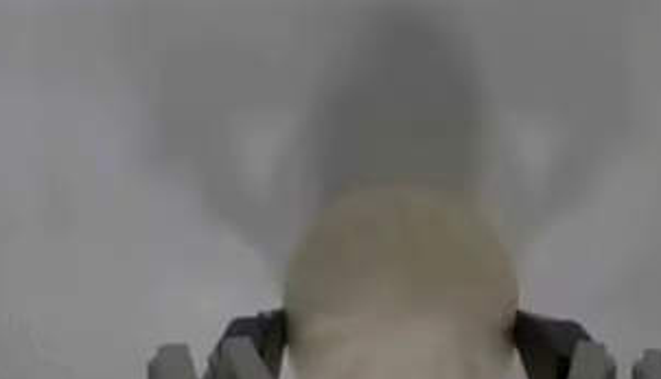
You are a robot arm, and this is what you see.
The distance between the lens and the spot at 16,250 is 26 centimetres.
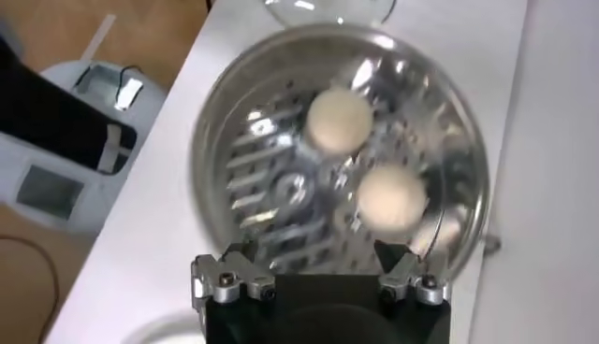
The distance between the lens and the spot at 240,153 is 36 centimetres.
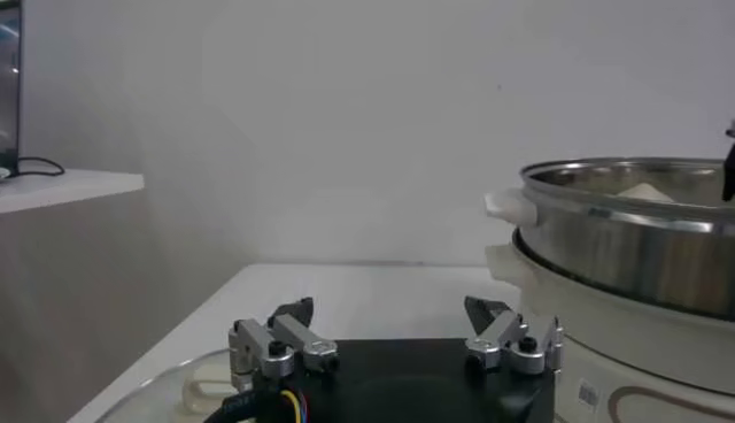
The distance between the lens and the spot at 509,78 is 62 centimetres.
